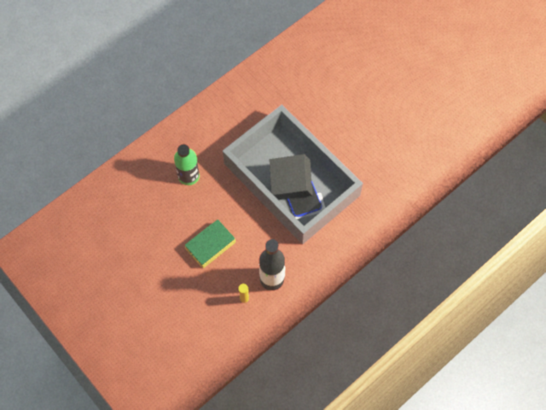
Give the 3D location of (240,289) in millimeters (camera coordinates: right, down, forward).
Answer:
(-77, 196, 2025)

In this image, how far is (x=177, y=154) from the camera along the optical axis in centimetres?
211.4

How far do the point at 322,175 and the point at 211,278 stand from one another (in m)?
0.391

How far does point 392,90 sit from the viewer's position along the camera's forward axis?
233.3 cm

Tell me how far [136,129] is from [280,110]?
1.191 meters

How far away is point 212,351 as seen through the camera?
6.722 ft

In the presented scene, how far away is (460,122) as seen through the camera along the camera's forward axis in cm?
229.3

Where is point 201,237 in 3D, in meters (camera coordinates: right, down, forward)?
(-0.175, 0.081, 2.133)

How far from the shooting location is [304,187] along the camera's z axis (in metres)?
2.124

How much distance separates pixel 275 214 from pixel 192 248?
0.738 ft

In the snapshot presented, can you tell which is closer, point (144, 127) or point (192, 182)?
point (192, 182)

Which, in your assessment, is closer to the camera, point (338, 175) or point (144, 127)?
point (338, 175)

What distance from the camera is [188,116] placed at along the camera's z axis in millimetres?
2301

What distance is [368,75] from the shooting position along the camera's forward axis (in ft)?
7.713

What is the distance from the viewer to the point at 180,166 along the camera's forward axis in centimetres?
212.5

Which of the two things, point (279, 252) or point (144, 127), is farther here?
point (144, 127)

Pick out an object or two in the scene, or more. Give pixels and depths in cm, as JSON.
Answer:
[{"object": "sponge", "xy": [210, 243], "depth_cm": 212.7}]

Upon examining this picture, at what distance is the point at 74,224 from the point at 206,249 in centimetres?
34.7
